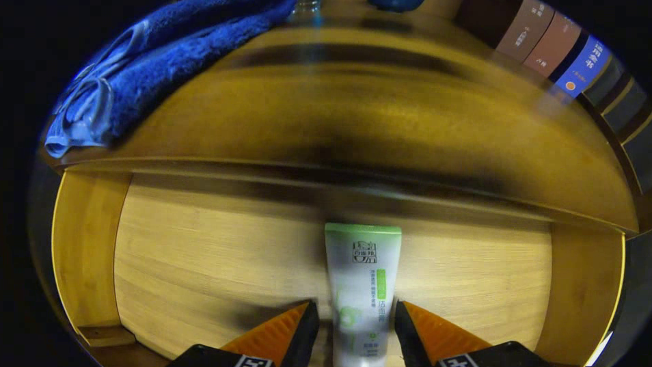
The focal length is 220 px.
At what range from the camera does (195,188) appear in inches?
7.01

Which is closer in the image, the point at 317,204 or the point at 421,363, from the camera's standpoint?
the point at 421,363

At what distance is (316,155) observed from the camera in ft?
0.190

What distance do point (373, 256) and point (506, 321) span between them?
0.527 feet

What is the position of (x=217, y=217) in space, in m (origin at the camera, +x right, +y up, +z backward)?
(-0.089, -0.028, -0.166)

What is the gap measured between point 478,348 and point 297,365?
0.083 meters

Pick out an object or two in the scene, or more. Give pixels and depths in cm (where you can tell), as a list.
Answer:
- folded blue towel (182, 44)
- open drawer (202, 262): 15.0 cm
- countertop (352, 119)

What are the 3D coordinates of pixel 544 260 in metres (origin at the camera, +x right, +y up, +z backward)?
(0.226, -0.081, -0.135)

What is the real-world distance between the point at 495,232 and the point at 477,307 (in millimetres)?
79

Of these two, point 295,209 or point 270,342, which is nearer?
point 270,342

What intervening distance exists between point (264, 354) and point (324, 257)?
0.091 metres

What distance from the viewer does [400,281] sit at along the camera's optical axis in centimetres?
13.9

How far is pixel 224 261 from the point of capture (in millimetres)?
151

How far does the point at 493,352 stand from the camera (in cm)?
4.1

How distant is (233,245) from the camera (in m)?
0.156

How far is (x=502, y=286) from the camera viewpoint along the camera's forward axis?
130 millimetres

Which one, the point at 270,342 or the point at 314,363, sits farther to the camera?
the point at 314,363

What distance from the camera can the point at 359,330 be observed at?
110 millimetres
